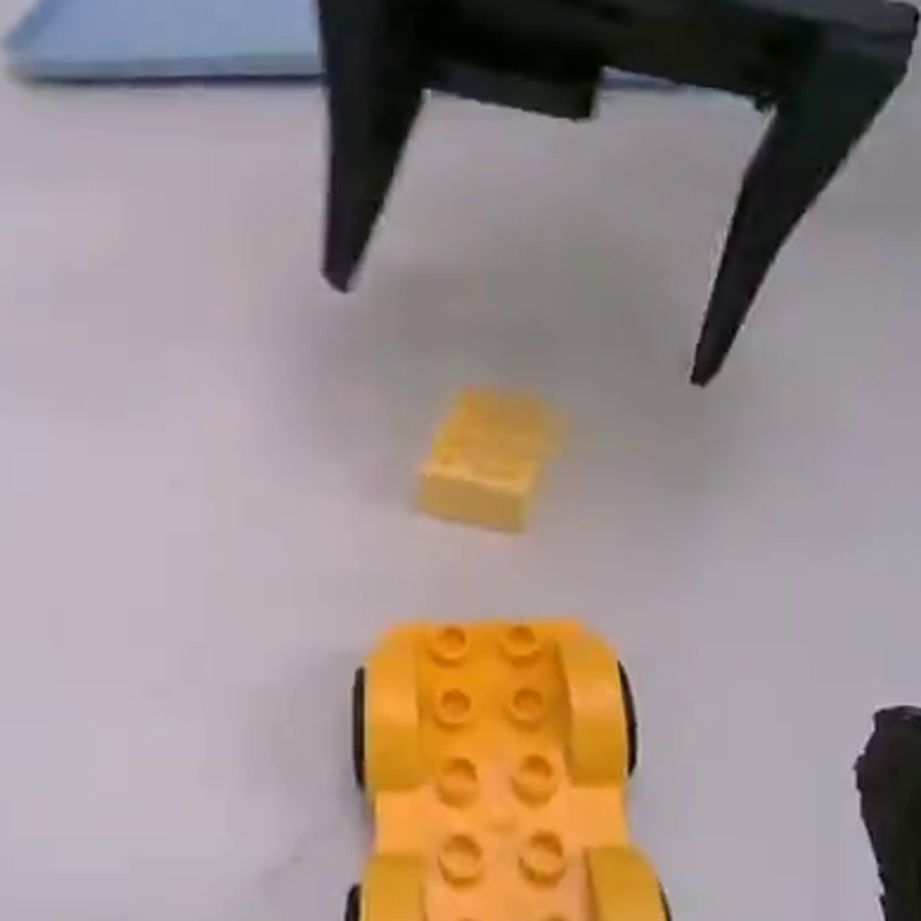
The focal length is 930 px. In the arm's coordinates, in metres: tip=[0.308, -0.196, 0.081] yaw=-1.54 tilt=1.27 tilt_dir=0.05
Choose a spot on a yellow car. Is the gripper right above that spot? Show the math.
Yellow car: at (505, 879)
Spot straight below the gripper: below the picture
Error right in the picture ≈ 0.009 m
Error up in the picture ≈ 0.026 m
Picture right, in the arm's axes = (cos(yaw), sin(yaw)) = (cos(-1.54), sin(-1.54)) = (0.031, -1.000)
Picture up, in the arm's axes = (-sin(yaw), cos(yaw)) = (1.000, 0.031)
Move = error right × picture right + error up × picture up = 0.009 × (0.031, -1.000) + 0.026 × (1.000, 0.031) = (0.026, -0.008) m
New position = tip + move = (0.308, -0.196) + (0.026, -0.008) = (0.334, -0.204) m
Length of the move = √(0.026² + (-0.008)²) = 0.027 m
Lined up (within 0.02 m)? 0.027 ≥ 0.02, so no
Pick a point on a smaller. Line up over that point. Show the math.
Smaller: at (496, 441)
Spot straight below the gripper: below the picture
Error right in the picture ≈ 0.016 m
Error up in the picture ≈ 0.149 m
Picture right, in the arm's axes = (cos(yaw), sin(yaw)) = (cos(-1.54), sin(-1.54)) = (0.031, -1.000)
Picture up, in the arm's axes = (-sin(yaw), cos(yaw)) = (1.000, 0.031)
Move = error right × picture right + error up × picture up = 0.016 × (0.031, -1.000) + 0.149 × (1.000, 0.031) = (0.149, -0.011) m
New position = tip + move = (0.308, -0.196) + (0.149, -0.011) = (0.457, -0.207) m
Length of the move = √(0.149² + (-0.011)²) = 0.149 m
Lined up to begin with (within 0.02 m)? 0.149 ≥ 0.02, so no
